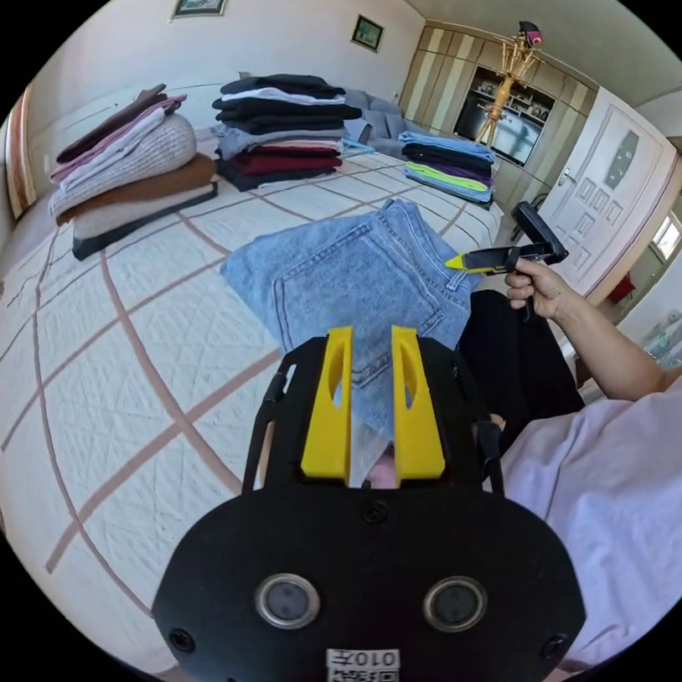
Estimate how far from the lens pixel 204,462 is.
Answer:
0.196 m.
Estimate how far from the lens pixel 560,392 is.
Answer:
0.350 m.
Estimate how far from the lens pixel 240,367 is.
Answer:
0.262 m.
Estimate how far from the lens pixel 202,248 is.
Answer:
0.385 m.
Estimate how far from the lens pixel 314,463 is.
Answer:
0.066 m.
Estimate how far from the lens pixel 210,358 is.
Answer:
0.261 m.
